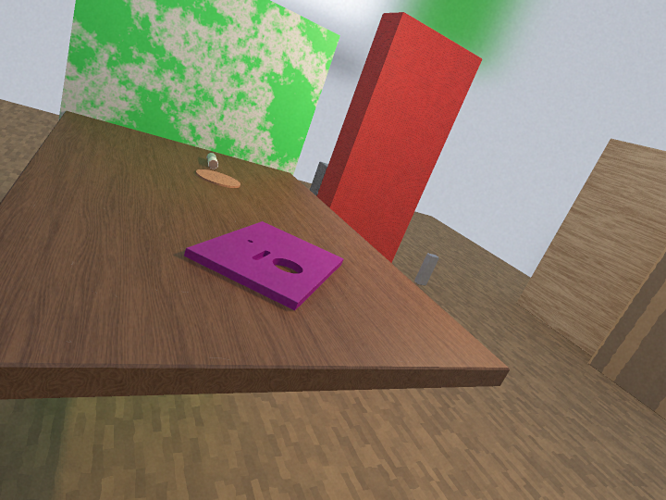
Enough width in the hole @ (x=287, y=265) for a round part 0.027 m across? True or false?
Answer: True.
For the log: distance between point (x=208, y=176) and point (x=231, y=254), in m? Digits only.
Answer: 0.377
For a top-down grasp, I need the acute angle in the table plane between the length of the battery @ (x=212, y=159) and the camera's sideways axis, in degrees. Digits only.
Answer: 70
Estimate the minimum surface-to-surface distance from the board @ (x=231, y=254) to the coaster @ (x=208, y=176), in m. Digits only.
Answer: 0.195
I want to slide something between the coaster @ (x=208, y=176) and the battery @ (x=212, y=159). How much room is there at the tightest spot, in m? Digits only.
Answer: 0.032
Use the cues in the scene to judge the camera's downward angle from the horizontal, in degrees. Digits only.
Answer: 18
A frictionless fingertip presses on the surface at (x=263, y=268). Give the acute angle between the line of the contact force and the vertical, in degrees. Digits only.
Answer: 0
